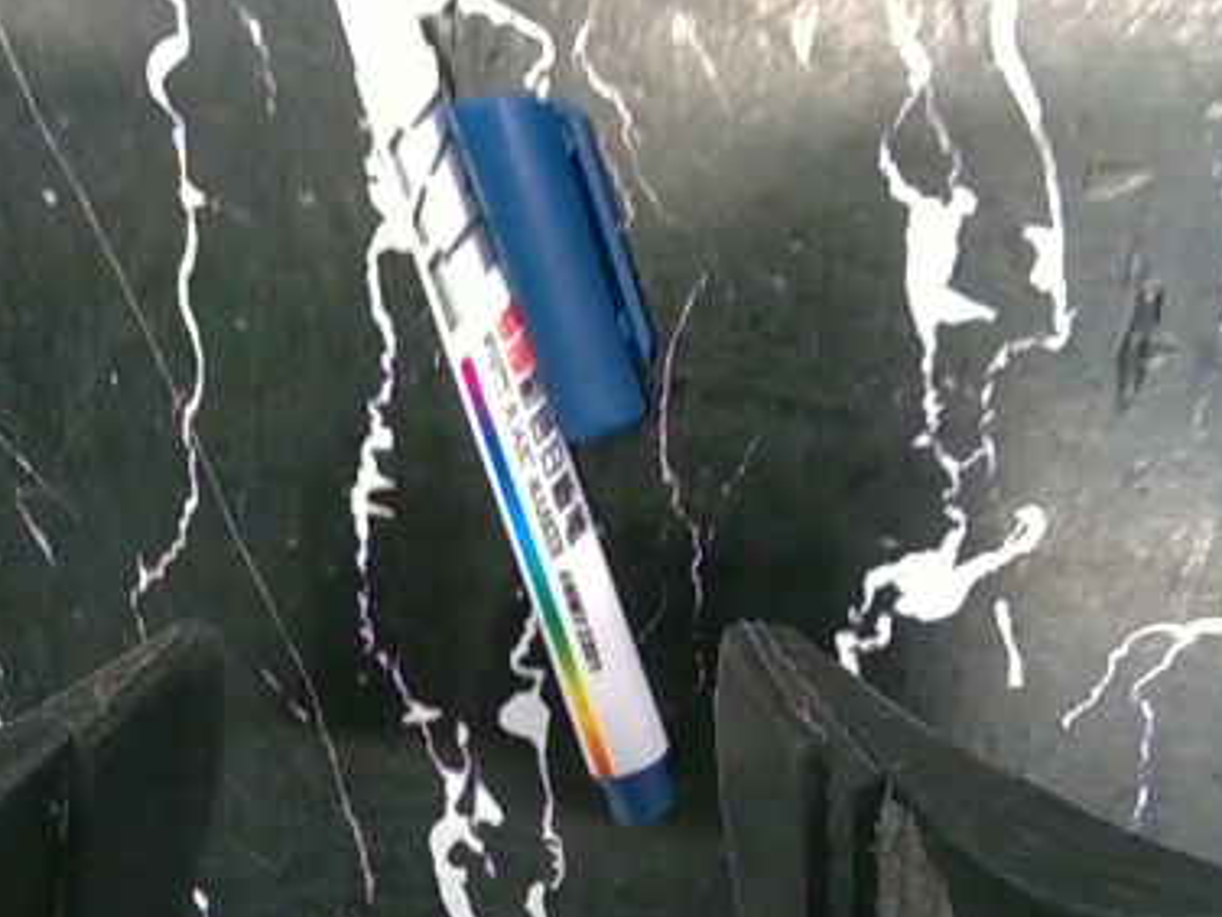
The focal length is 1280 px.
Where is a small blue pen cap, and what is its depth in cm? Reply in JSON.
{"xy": [531, 154], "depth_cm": 14.5}
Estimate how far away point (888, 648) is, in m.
0.162
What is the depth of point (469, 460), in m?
0.167
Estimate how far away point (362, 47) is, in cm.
15.7
